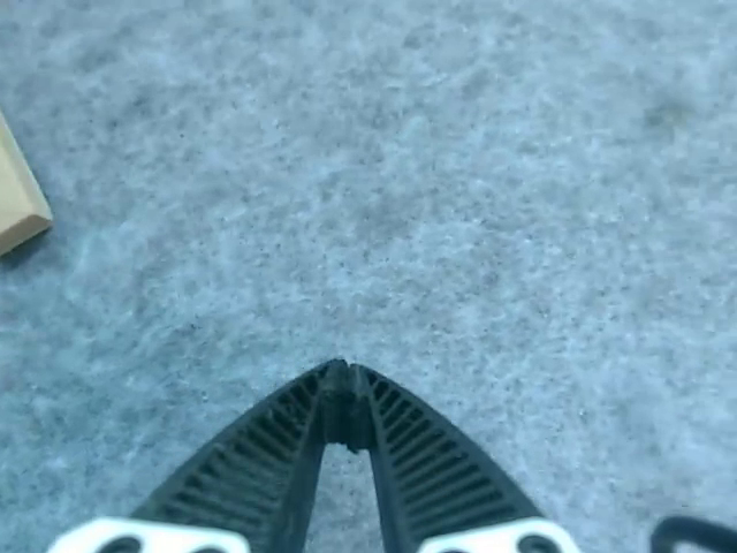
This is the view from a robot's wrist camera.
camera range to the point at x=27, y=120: 149 millimeters
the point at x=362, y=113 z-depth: 145 millimeters
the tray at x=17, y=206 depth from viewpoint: 135 millimeters
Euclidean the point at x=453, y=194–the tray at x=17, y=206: 114 millimeters
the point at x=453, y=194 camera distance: 141 millimeters
